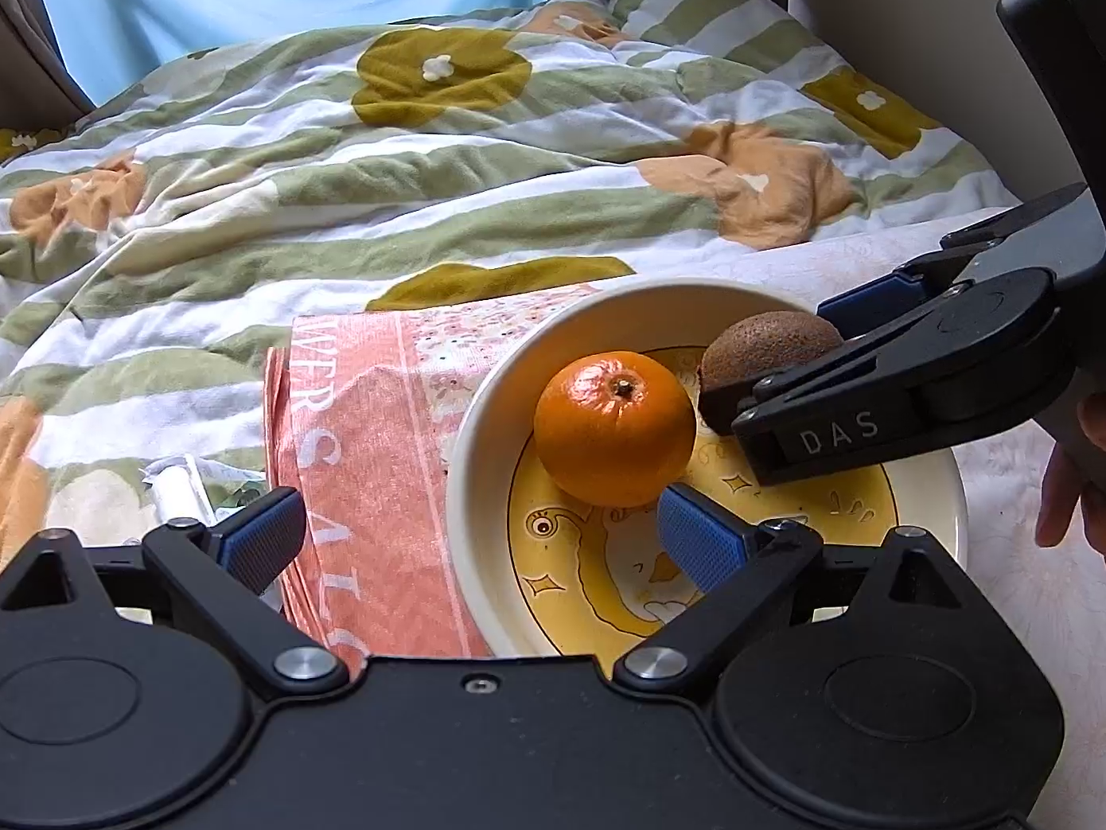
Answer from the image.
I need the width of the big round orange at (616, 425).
5.7 centimetres
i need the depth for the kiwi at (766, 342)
21.0 centimetres
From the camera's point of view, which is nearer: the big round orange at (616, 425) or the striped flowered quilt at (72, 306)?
the big round orange
